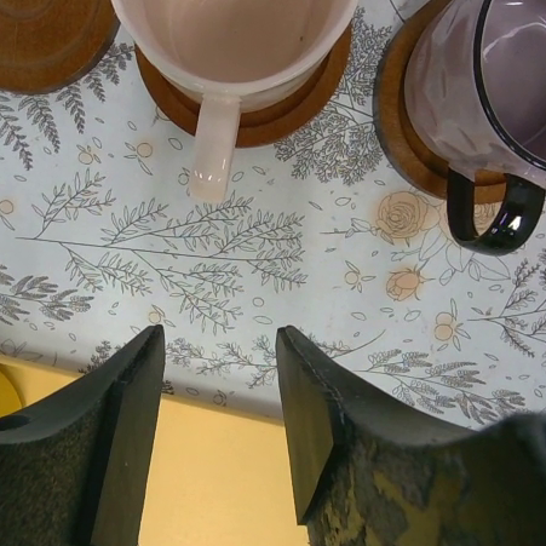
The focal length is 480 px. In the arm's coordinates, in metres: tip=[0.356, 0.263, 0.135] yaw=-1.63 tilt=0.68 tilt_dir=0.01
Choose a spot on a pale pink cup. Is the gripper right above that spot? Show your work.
Pale pink cup: at (237, 44)
Where the gripper would land: (235, 266)
Error right in the picture ~ 0.001 m
Error up in the picture ~ 0.116 m
Picture right, in the arm's axes = (cos(yaw), sin(yaw)) = (cos(-1.63), sin(-1.63)) = (-0.059, -0.998)
Picture up, in the arm's axes = (-sin(yaw), cos(yaw)) = (0.998, -0.059)
Move = error right * picture right + error up * picture up = 0.001 * (-0.059, -0.998) + 0.116 * (0.998, -0.059) = (0.116, -0.008) m
Target = tip + move = (0.356, 0.263) + (0.116, -0.008) = (0.472, 0.255) m
Distance to move = sqrt(0.116**2 + (-0.008)**2) = 0.116 m
Lined up (within 0.02 m)? 0.116 >= 0.02, so no
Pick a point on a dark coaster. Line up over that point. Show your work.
Dark coaster: at (413, 159)
Where the gripper would land: (235, 266)
Error right in the picture ~ 0.092 m
Error up in the picture ~ 0.059 m
Picture right, in the arm's axes = (cos(yaw), sin(yaw)) = (cos(-1.63), sin(-1.63)) = (-0.059, -0.998)
Picture up, in the arm's axes = (-sin(yaw), cos(yaw)) = (0.998, -0.059)
Move = error right * picture right + error up * picture up = 0.092 * (-0.059, -0.998) + 0.059 * (0.998, -0.059) = (0.053, -0.095) m
Target = tip + move = (0.356, 0.263) + (0.053, -0.095) = (0.409, 0.168) m
Distance to move = sqrt(0.053**2 + (-0.095)**2) = 0.109 m
Lined up before moving (within 0.02 m)? 0.109 >= 0.02, so no
